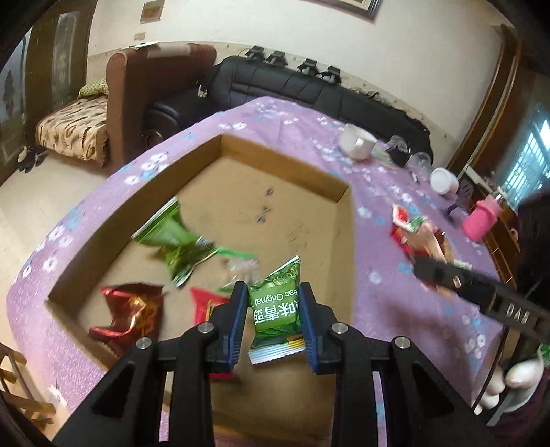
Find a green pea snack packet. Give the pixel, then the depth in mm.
column 275, row 311, 110mm
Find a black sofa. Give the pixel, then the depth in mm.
column 309, row 86, 1198mm
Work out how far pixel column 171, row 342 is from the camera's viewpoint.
The depth is 70mm.
